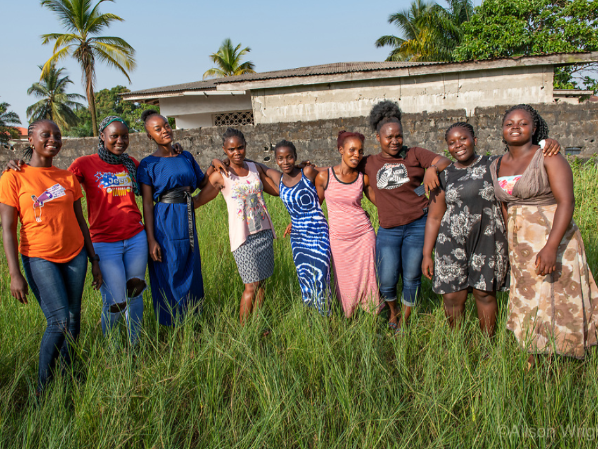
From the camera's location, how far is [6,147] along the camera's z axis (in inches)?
352

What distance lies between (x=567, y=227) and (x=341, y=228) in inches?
57.0

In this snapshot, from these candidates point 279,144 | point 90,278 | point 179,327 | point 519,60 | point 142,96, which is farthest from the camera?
point 142,96

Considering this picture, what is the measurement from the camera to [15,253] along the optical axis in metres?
2.22

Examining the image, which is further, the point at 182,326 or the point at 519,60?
the point at 519,60

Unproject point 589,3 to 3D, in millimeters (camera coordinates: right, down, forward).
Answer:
(12793, -9740, 17926)

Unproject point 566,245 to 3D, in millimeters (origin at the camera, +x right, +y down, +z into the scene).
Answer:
(1528, 122, 2324)

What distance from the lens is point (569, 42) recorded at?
18389mm

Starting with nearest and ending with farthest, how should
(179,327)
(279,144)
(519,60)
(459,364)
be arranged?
(459,364) → (179,327) → (279,144) → (519,60)

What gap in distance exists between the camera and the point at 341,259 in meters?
3.16

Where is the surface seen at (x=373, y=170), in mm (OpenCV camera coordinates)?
(569, -411, 3055)

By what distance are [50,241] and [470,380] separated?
250cm

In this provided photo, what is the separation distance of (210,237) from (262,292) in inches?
72.8

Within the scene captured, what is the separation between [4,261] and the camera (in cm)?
465

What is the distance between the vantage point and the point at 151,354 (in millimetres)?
2686

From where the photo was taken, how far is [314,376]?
7.49ft

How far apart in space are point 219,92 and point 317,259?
986cm

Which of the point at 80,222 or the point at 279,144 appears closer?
the point at 80,222

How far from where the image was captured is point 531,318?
7.87 feet

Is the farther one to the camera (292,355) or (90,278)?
(90,278)

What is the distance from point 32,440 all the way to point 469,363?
2344mm

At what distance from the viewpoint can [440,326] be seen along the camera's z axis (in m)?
2.65

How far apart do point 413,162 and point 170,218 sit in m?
1.87
